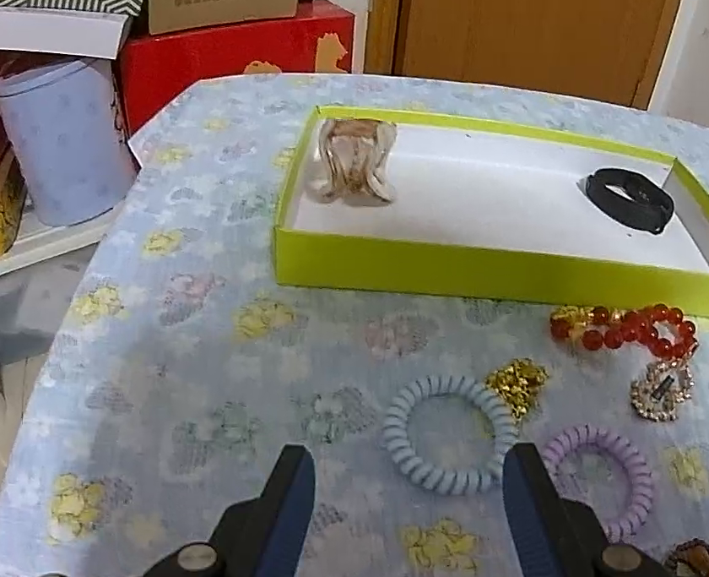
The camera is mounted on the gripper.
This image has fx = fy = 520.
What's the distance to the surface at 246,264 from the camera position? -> ~27.0 cm
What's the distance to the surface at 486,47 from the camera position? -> ~106.7 cm
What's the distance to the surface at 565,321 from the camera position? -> ~23.8 cm
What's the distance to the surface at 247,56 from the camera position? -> ~78.7 cm
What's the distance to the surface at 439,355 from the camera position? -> ~22.9 cm
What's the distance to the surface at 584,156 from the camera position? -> ~35.4 cm
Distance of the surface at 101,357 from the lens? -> ~21.9 cm
